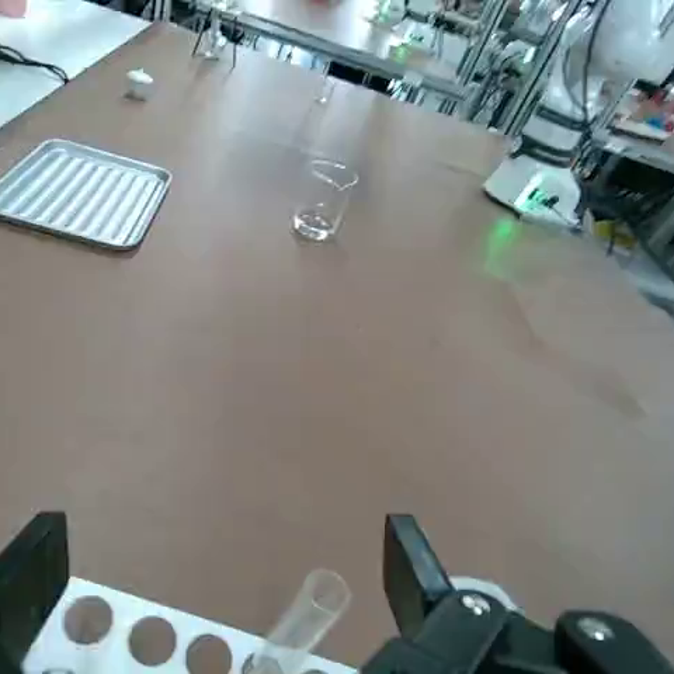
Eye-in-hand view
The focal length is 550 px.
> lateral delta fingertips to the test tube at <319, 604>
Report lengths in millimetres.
34 millimetres to the right.
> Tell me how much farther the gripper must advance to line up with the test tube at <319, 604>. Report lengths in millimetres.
Estimated 71 millimetres.
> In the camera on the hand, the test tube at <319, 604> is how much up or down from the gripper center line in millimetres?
Nudge it 71 millimetres down.
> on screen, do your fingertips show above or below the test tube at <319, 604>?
The fingertips appear above the test tube at <319, 604> in the frame.
